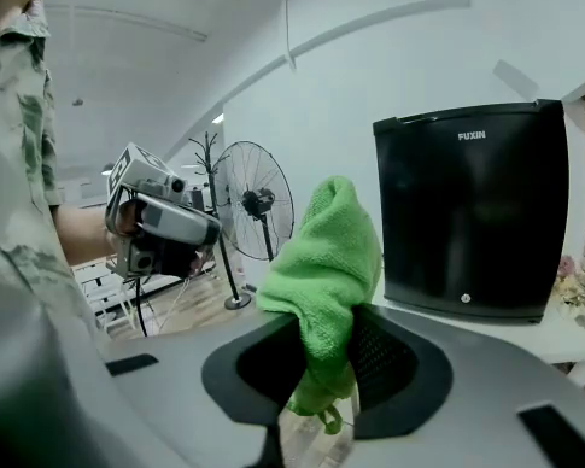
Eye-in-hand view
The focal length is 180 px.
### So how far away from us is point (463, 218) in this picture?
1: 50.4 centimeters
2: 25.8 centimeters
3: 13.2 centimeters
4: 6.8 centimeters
2: 25.8 centimeters

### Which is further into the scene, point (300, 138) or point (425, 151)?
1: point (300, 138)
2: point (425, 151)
1: point (300, 138)

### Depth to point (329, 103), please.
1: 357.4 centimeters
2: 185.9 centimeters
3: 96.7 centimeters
3: 96.7 centimeters

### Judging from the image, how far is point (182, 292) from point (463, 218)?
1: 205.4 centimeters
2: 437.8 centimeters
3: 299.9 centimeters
3: 299.9 centimeters

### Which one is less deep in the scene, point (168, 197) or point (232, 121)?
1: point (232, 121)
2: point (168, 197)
2: point (168, 197)

